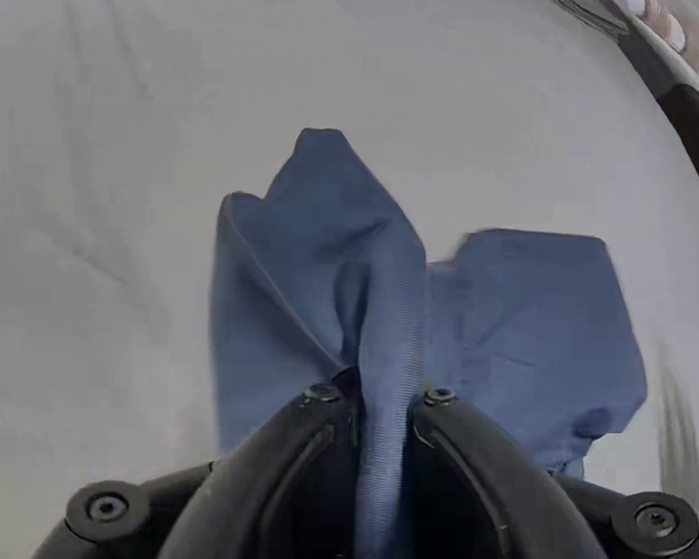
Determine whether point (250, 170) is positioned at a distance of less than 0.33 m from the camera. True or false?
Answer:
True.
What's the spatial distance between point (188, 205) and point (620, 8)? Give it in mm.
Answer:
2675 mm.
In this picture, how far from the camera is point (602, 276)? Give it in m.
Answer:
0.281 m.
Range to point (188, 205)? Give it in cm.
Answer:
20.5 cm.
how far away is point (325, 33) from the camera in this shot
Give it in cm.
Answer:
29.7 cm.
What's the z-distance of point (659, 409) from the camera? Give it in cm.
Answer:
25.5 cm.
